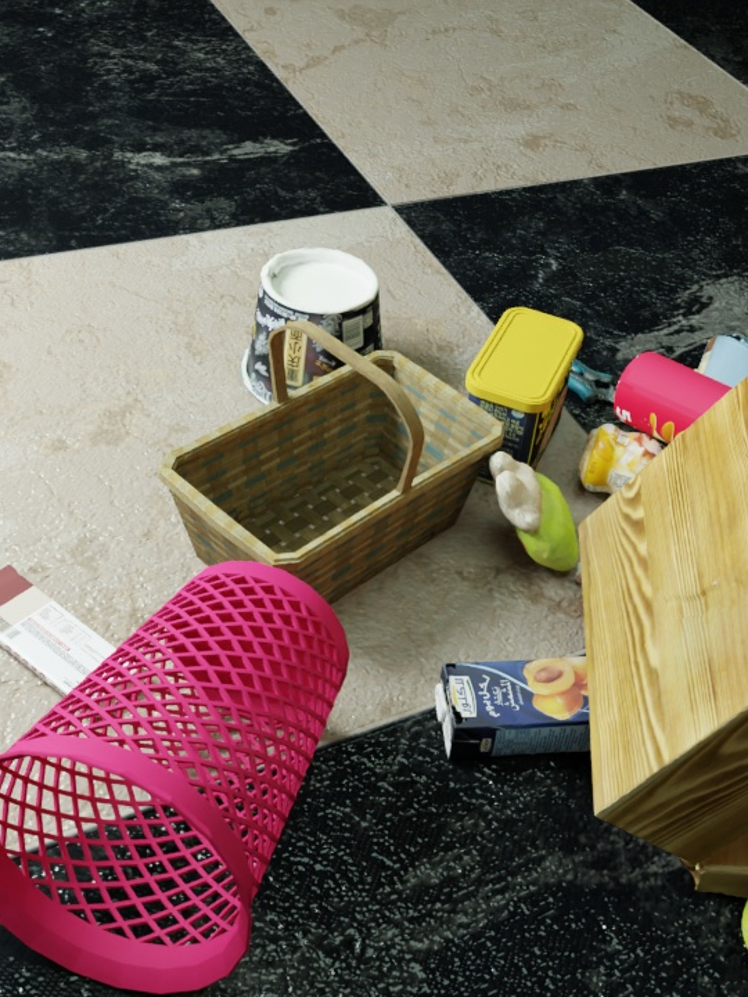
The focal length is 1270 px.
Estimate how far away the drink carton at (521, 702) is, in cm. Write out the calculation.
Opposite edges: (435, 710), (588, 702)
Physical size: about 11.2 cm
Size in pixels = sqrt((588 - 435)^2 + (710 - 702)^2) = 153 px
Depth = focal length * physical size / size in pixels = 1270 * 11.2 / 153 = 93.0 cm
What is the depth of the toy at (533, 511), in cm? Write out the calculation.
Opposite edges: (500, 450), (572, 570)
Physical size: about 11.5 cm
Size in pixels = sqrt((572 - 500)^2 + (570 - 450)^2) = 140 px
Depth = focal length * physical size / size in pixels = 1270 * 11.5 / 140 = 104.3 cm
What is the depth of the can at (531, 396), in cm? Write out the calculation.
Opposite edges: (549, 314), (500, 450)
Physical size: about 12.9 cm
Size in pixels = sqrt((549 - 500)^2 + (450 - 314)^2) = 145 px
Depth = focal length * physical size / size in pixels = 1270 * 12.9 / 145 = 113.0 cm
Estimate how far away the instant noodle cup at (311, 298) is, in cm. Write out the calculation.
Opposite edges: (300, 248), (299, 388)
Physical size: about 12.9 cm
Size in pixels = sqrt((300 - 299)^2 + (388 - 248)^2) = 140 px
Depth = focal length * physical size / size in pixels = 1270 * 12.9 / 140 = 117.0 cm
